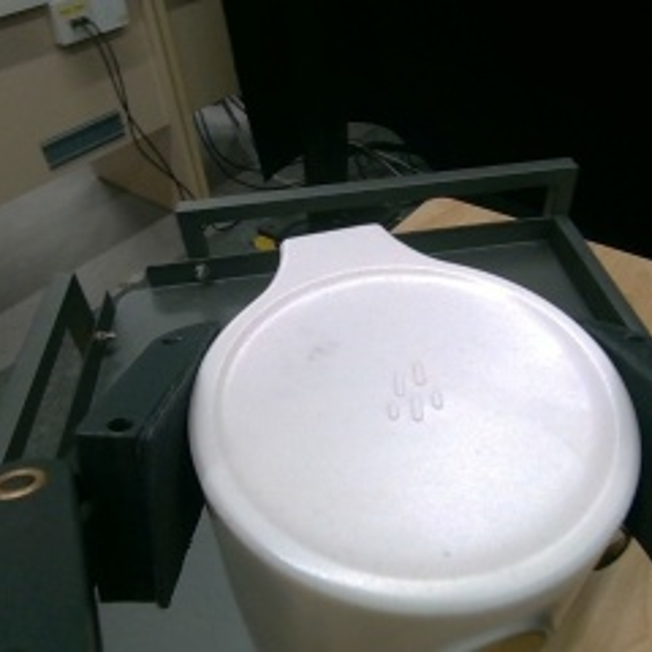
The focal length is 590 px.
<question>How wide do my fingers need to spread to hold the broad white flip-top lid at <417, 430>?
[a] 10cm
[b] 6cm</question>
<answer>b</answer>
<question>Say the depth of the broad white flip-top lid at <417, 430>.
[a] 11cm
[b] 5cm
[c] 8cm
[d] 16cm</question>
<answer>c</answer>
